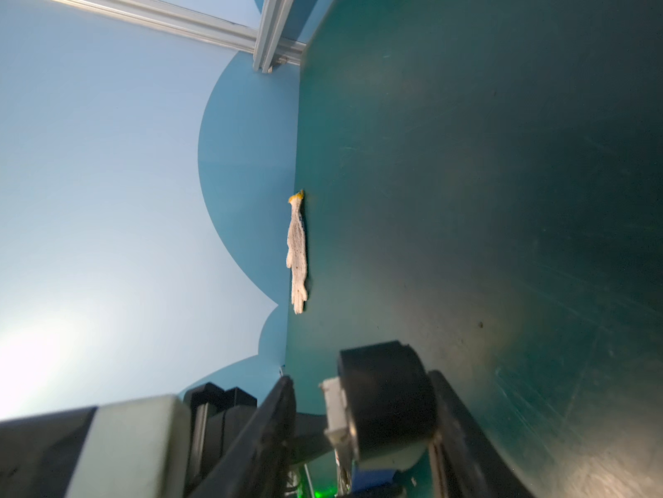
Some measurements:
Prompt: I'd like the distance from the camera to pixel (230, 425). Measure in inches.
Response: 5.6 inches.

Prompt: Of the two, pixel (286, 413) and pixel (282, 304), which is closest to the camera?
Response: Pixel (286, 413).

Prompt: Straight-line distance, pixel (531, 465) to pixel (47, 20) (inches)?
Response: 32.8 inches.

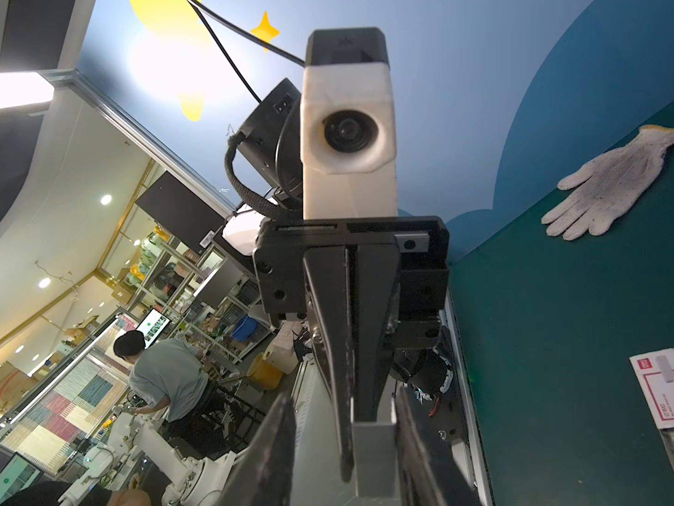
Prompt: I'd like the distance from the camera to pixel (308, 368). Measure in inches.
Response: 39.9 inches.

Prompt: Of the two, pixel (658, 239) and pixel (451, 196), which is closest to the camera?
Response: Pixel (658, 239).

Prompt: Straight-line distance, pixel (451, 196) to pixel (588, 432) (inches)?
Response: 18.5 inches.

